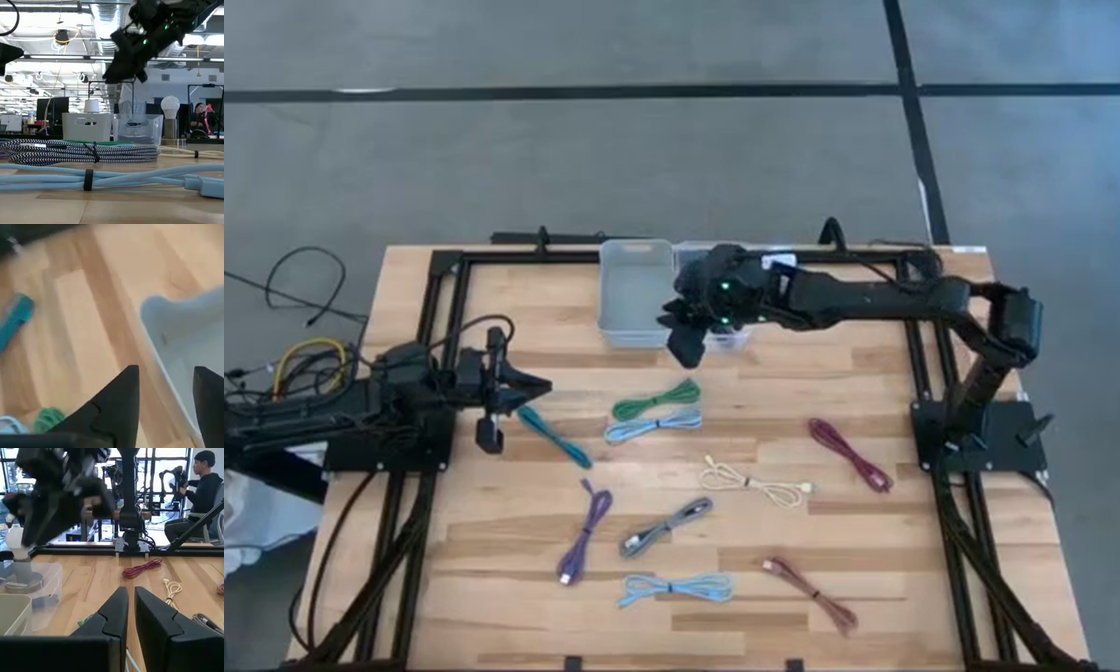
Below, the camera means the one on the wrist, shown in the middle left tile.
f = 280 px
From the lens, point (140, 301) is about 34.5 cm away.
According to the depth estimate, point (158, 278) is 35.7 cm from the camera.
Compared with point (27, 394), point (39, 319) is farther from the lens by 5.5 cm.
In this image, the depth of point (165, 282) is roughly 35.2 cm.
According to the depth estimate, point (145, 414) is 26.8 cm from the camera.
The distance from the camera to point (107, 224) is 44.6 cm.
